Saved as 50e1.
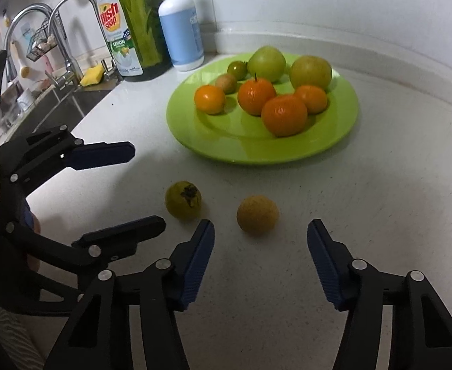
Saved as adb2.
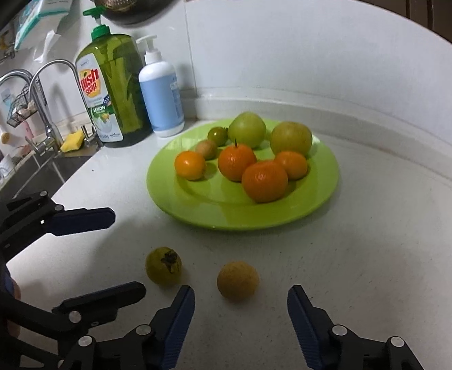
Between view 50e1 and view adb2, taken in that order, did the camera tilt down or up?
up
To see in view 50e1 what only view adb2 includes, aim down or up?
up
